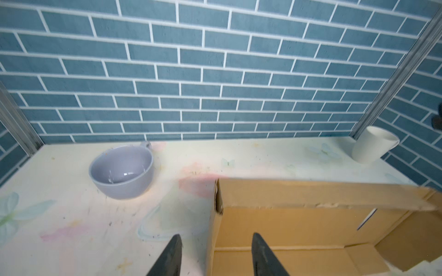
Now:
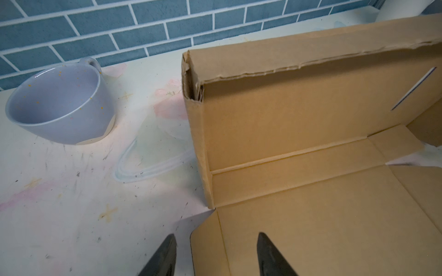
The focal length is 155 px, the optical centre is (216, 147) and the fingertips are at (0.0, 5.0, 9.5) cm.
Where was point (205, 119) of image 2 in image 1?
[221, 223]
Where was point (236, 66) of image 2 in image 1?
[240, 200]
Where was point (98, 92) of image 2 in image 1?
[149, 169]
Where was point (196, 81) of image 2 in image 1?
[221, 204]
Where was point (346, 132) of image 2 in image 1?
[324, 240]
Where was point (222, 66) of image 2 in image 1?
[235, 197]
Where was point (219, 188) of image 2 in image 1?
[217, 265]
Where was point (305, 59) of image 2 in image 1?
[276, 202]
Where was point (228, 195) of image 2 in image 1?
[223, 273]
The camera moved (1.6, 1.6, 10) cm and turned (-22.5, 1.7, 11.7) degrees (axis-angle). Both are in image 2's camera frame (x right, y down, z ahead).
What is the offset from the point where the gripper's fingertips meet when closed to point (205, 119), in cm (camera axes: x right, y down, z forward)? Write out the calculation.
In image 1: (221, 223)
Lens distortion: small, but non-square pixels can throw off triangulation
Estimated depth: about 13.9 cm
Right of the camera: about -0.9 cm
Down from the camera: about -2.3 cm
From the fingertips = (right, down, depth) - fingertips = (-0.9, -2.3, 13.9) - (0.0, 5.0, 9.5) = (-0.9, -7.3, 4.4) cm
If I closed now, would that point be between the fingertips? no
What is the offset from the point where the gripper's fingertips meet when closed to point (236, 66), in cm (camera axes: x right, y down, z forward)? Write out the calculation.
In image 1: (240, 200)
Lens distortion: small, but non-square pixels can throw off triangulation
Estimated depth: about 8.4 cm
Right of the camera: about 1.1 cm
Down from the camera: about -4.1 cm
From the fingertips = (right, down, depth) - fingertips = (1.1, -4.1, 8.4) - (0.0, 5.0, 9.5) = (1.1, -9.1, -1.1) cm
If I closed now, would that point be between the fingertips? no
